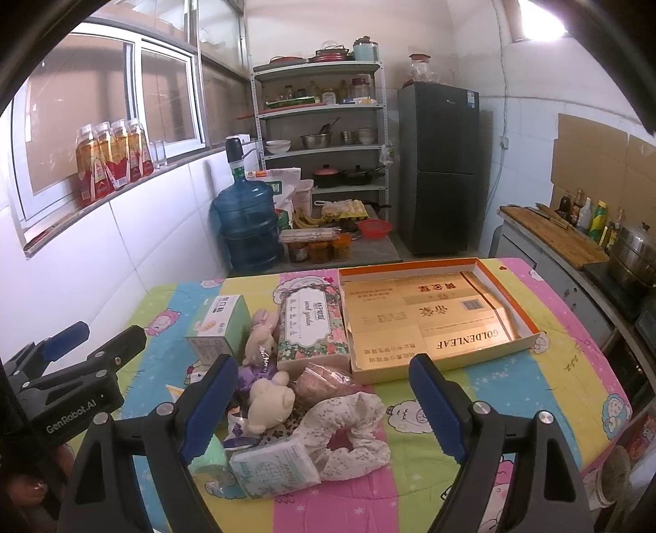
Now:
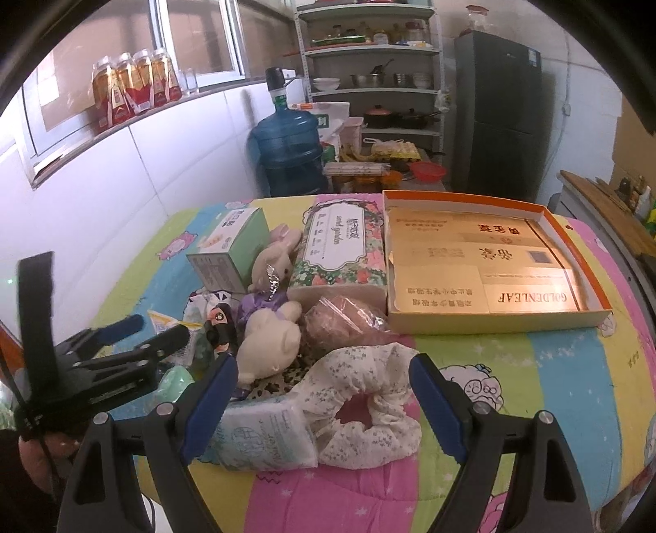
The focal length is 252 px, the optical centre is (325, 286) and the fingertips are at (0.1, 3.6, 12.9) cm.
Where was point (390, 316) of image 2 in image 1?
[354, 374]
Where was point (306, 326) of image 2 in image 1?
[296, 388]
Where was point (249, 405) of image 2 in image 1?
[265, 447]
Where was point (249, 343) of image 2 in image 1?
[256, 405]
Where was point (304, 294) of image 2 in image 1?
[290, 366]
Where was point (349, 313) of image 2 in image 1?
[325, 376]
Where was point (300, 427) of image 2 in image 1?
[305, 456]
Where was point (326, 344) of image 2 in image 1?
[312, 399]
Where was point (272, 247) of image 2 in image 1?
[259, 330]
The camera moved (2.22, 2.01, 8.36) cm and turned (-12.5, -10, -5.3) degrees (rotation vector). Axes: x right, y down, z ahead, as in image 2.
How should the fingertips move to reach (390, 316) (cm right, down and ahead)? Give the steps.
Match in image 1: (354, 374)
Lens distortion: small
Without the rotation = (354, 374) rotated by (12.5, 10, 5.3) degrees = (392, 322)
Disparity in y = 322 - 316 = 6 px, too small to triangulate
Depth by eye ≈ 20.7 cm
Right of the camera ≈ 5.6 cm
Down from the camera ≈ 2.5 cm
From the fingertips = (right, down, depth) - fingertips = (5.6, 2.5, 20.7) - (0.1, 3.6, 12.9) = (5.5, -1.1, 7.8) cm
Between the fingers? no
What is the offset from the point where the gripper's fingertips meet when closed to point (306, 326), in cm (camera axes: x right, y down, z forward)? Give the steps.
Match in image 1: (296, 388)
Lens distortion: too large to triangulate
Depth by eye ≈ 18.7 cm
Right of the camera = (x - centre x) * depth / focal length = (306 - 325) * 18.7 / 252 = -1.4 cm
Down from the camera = (y - centre y) * depth / focal length = (326 - 286) * 18.7 / 252 = 3.0 cm
From the fingertips = (right, down, depth) - fingertips = (-1.4, 3.0, 18.7) - (0.1, 3.6, 12.9) = (-1.5, -0.6, 5.8) cm
Between the fingers? no
